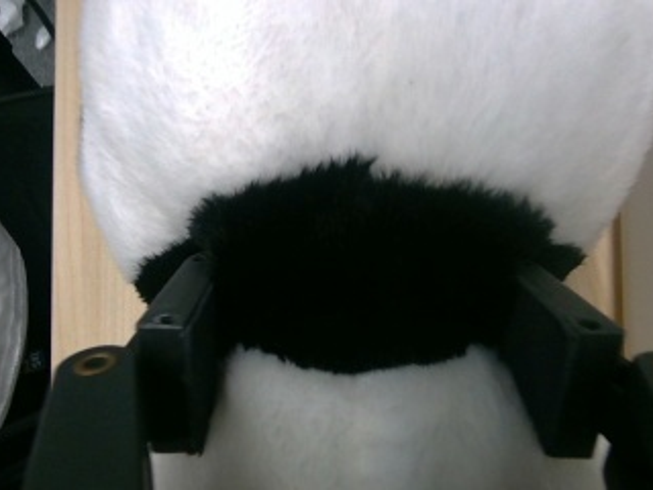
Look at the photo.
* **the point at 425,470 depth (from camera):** 73 millimetres.
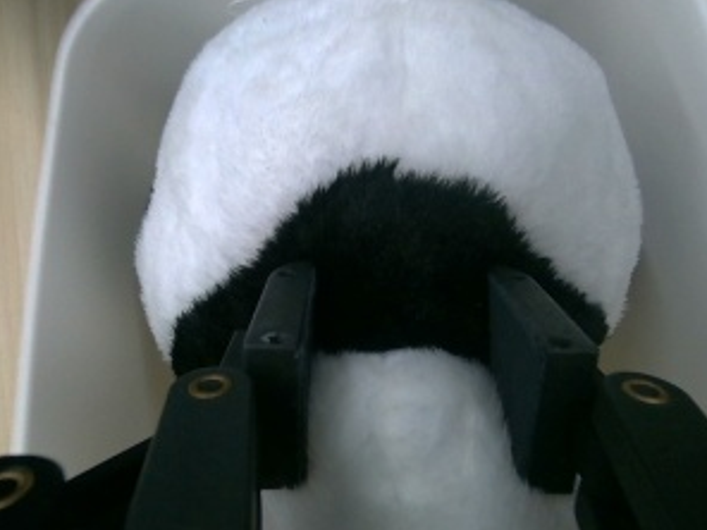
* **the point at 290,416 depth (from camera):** 75 millimetres.
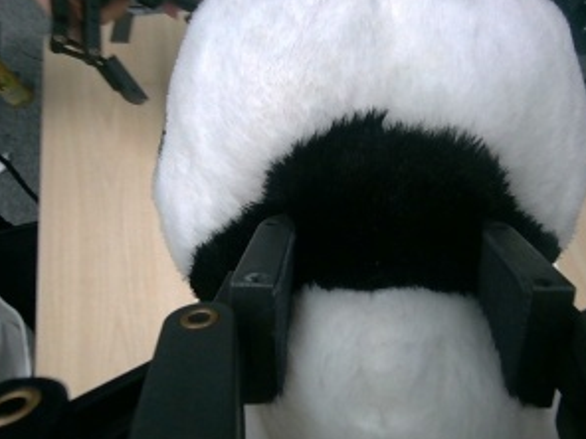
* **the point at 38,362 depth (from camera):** 398 millimetres.
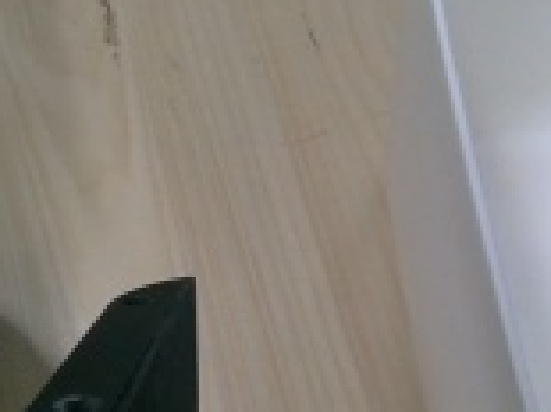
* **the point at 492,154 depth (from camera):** 302 millimetres.
